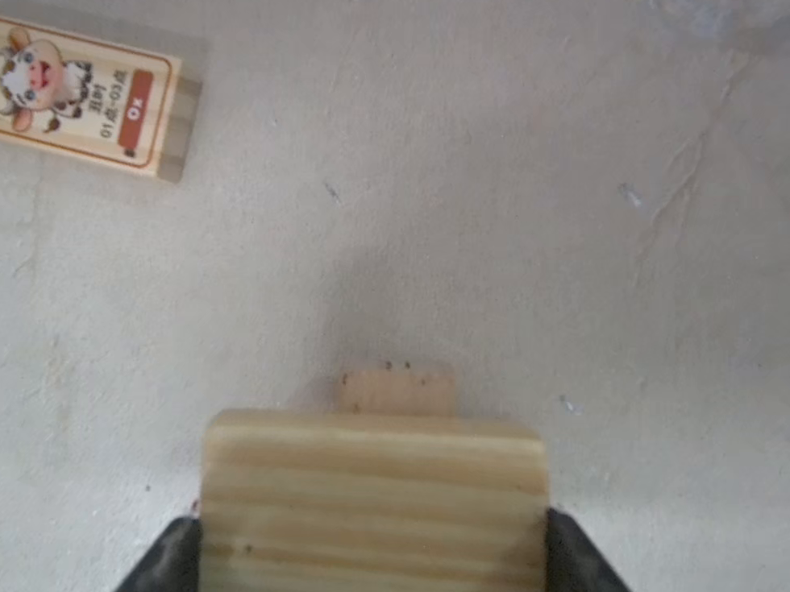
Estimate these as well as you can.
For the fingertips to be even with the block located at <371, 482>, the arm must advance 0.5 cm.
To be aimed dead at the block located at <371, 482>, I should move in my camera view up.
